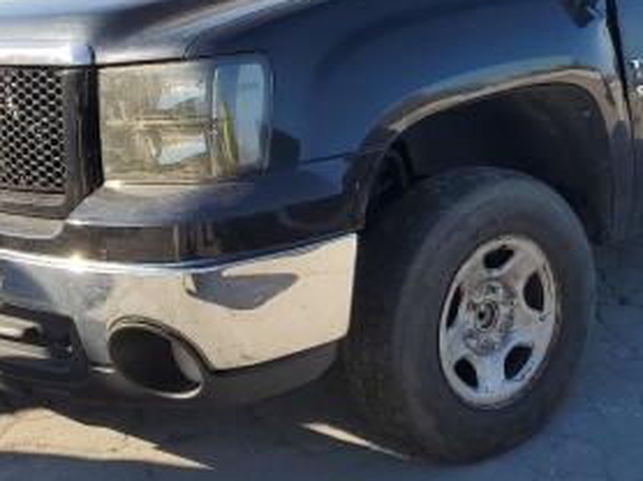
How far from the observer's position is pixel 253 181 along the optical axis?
2662 mm

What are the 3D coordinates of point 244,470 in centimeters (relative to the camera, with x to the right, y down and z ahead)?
(-20, 62, 326)

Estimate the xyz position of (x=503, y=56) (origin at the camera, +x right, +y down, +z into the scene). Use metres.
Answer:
(0.48, -0.49, 2.99)

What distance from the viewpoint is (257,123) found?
8.74ft

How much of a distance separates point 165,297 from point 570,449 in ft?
4.17

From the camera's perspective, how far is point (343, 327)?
2.84m

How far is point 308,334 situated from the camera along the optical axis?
2.79 metres

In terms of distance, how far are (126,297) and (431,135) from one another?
3.44ft

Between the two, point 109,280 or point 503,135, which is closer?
point 109,280

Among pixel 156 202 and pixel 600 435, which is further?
pixel 600 435

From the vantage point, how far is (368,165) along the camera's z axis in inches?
110

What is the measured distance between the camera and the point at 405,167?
10.5 ft

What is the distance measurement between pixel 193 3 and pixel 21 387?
1.05 metres

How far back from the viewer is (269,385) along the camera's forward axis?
9.26 feet

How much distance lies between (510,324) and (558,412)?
394 mm

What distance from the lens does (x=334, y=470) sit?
3.22 meters

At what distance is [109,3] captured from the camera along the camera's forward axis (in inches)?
117

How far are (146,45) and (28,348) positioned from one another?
0.81m

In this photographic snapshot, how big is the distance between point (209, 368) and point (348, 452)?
2.34 ft

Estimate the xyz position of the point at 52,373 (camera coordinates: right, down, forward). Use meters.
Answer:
(-0.63, 0.31, 2.89)
